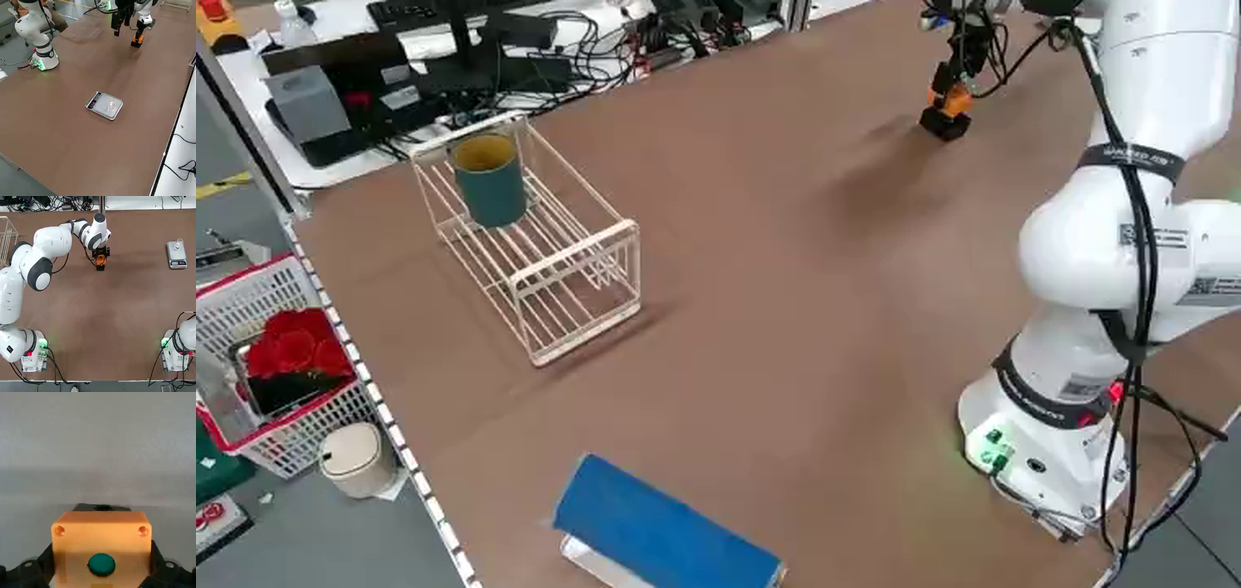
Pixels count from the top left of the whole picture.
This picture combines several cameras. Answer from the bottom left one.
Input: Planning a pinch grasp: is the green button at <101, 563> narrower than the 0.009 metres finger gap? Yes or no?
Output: no
